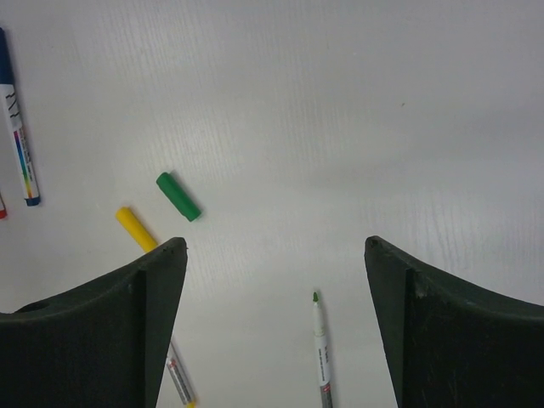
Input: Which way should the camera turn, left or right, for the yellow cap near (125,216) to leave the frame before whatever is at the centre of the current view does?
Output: right
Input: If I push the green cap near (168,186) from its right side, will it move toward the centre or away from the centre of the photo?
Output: away from the centre
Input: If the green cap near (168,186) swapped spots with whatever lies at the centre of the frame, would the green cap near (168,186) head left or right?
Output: right
